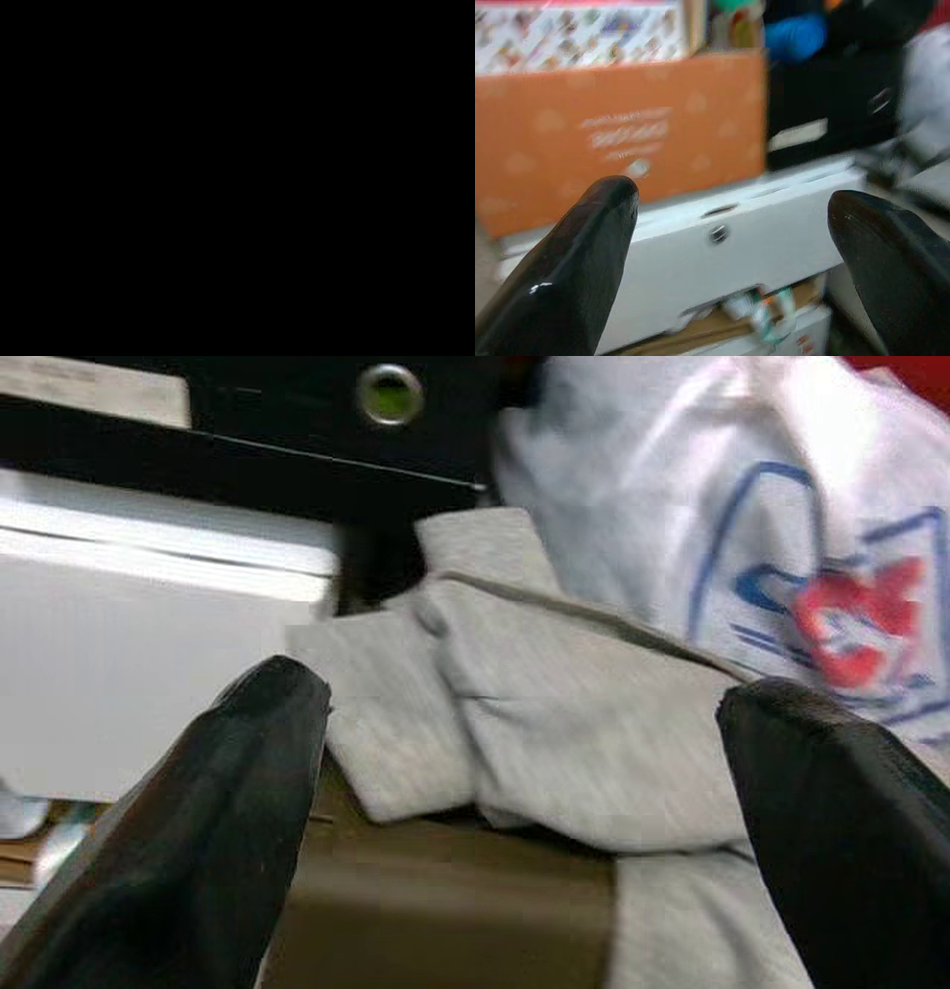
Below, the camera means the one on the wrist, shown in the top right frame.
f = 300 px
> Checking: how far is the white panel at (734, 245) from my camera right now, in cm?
Roughly 35.9 cm.
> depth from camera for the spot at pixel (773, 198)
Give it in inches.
Approximately 14.3 in.
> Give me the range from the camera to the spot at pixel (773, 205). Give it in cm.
I'd estimate 35.8 cm.
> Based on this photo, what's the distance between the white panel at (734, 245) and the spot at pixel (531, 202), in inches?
It's about 8.6 in.
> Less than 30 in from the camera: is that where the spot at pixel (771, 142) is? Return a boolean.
true
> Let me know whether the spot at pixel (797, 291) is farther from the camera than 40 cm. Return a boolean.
true
